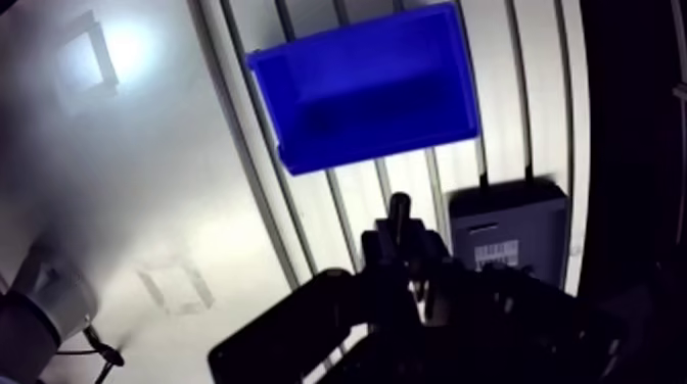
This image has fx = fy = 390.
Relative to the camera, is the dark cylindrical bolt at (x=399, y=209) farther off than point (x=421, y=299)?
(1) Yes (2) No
(1) Yes
